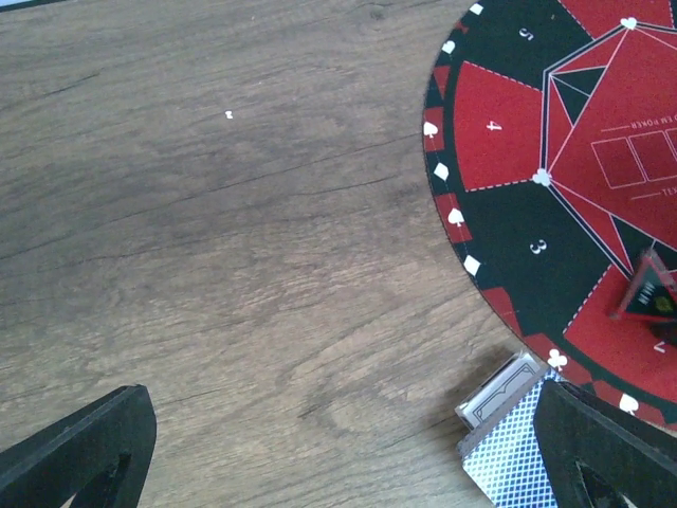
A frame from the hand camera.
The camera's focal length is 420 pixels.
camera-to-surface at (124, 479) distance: 0.083 m
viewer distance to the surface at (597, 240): 0.340 m
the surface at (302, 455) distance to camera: 0.285 m
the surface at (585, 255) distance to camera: 0.336 m
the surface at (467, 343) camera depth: 0.313 m
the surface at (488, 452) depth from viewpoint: 0.254 m
